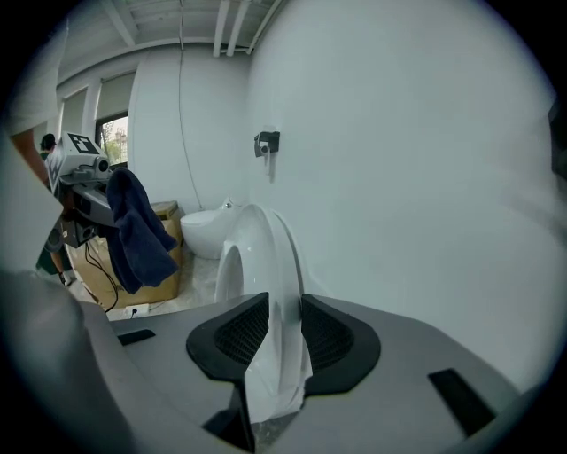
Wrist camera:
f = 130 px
Which is closer to the camera if you compare pixel (221,160) and pixel (329,190)?
pixel (329,190)
I'm trying to figure out if pixel (376,155) or pixel (191,301) is closer to the camera. Which?
pixel (376,155)
Could you work out the distance between pixel (221,160) and pixel (387,203)? A rough figure will do.
1736 millimetres
